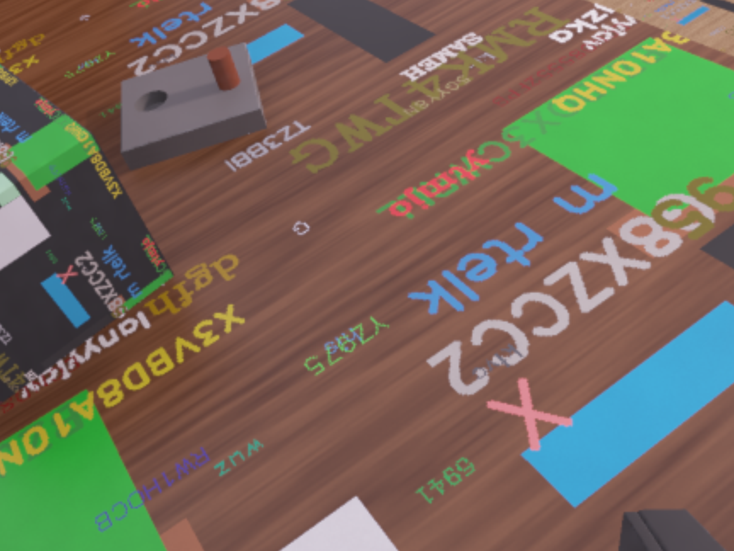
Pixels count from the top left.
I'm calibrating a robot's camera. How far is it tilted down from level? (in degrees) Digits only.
46
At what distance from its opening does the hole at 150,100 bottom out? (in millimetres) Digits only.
6
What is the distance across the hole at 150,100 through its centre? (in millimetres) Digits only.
16
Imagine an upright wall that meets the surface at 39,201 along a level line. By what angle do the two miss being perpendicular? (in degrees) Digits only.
90
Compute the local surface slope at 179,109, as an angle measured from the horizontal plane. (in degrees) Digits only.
0
